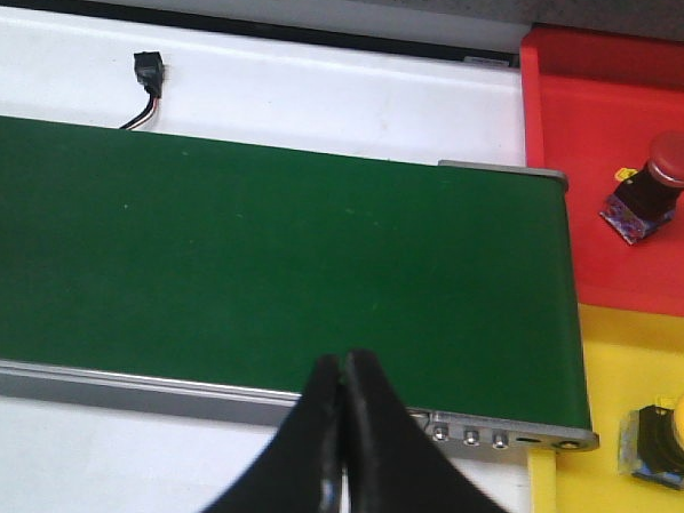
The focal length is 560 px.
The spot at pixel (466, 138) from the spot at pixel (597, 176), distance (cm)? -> 10.2
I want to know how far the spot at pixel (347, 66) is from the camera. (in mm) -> 479
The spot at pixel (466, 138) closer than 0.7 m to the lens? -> yes
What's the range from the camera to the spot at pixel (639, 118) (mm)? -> 460
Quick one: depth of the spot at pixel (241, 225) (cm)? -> 31.5
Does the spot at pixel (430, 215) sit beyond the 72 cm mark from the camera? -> no
